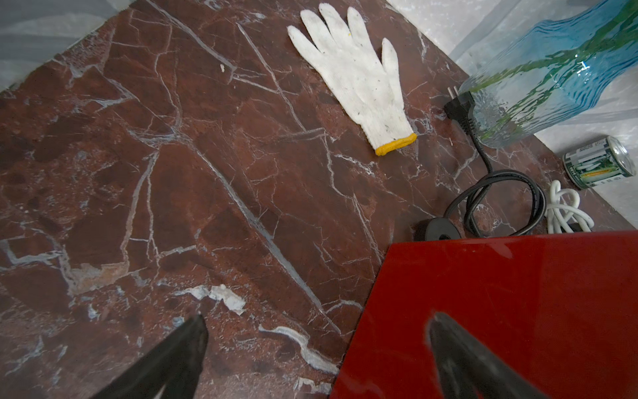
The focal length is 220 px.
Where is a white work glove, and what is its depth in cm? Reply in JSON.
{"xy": [362, 80], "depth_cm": 29.1}
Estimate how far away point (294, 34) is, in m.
0.275
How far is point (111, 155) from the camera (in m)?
0.184
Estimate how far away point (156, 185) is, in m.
0.190
